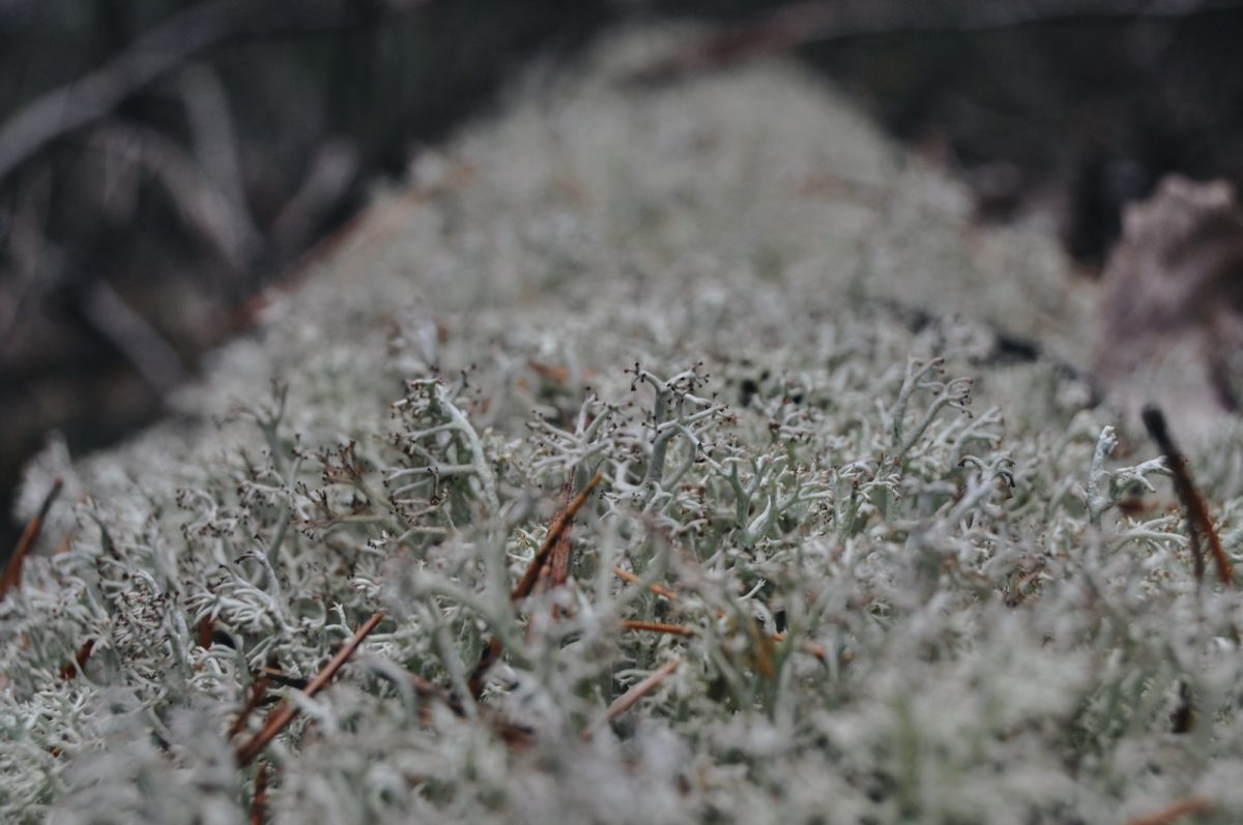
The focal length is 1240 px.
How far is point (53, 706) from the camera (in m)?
0.175
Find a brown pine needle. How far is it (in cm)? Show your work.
Location: (1188, 498)
Opposite edges: (1150, 407), (1224, 583)
Size in the image = √((1224 − 1150)² + (583 − 407)²) = 191 px
True size ≈ 2.6 cm
Distance from the camera = focal length × true size ÷ size in the image = 1240 × 2.6 ÷ 191 = 16.9 cm
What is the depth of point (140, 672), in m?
0.176
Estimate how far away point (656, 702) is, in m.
0.157
